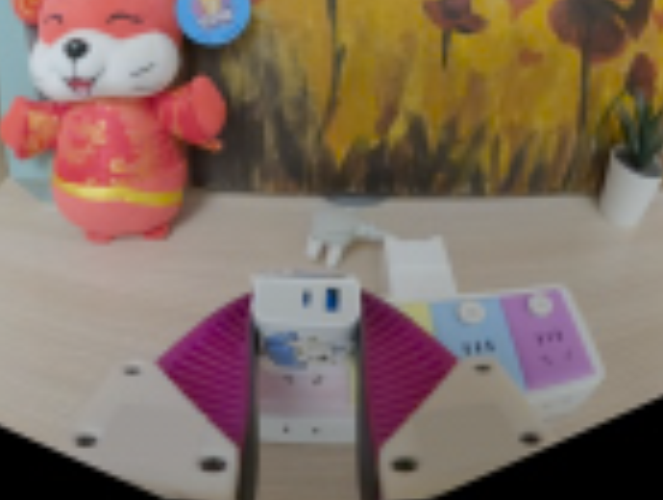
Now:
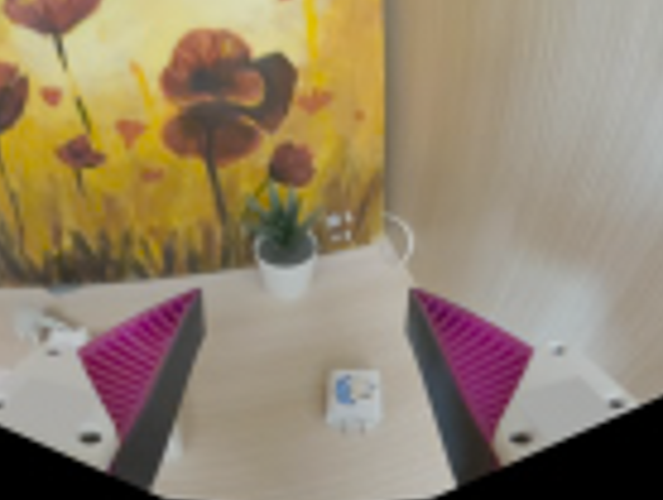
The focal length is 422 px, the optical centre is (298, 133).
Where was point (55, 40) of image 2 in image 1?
out of view
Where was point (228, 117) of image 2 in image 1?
[605, 12]
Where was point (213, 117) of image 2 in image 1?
[594, 8]
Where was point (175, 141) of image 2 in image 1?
[559, 24]
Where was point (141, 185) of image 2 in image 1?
[517, 66]
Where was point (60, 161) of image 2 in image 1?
[427, 16]
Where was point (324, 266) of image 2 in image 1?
[641, 202]
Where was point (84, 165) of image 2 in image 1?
[456, 29]
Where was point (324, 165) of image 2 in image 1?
[662, 87]
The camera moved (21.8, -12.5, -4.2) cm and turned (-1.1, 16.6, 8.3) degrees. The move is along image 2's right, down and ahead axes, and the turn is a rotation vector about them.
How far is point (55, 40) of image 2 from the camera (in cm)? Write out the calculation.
Match in image 1: out of view, so can't triangulate
Depth by eye ~ 31.9 cm
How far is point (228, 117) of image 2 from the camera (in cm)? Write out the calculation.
Match in image 1: (605, 12)
Lens distortion: too large to triangulate
Depth by eye ~ 37.6 cm
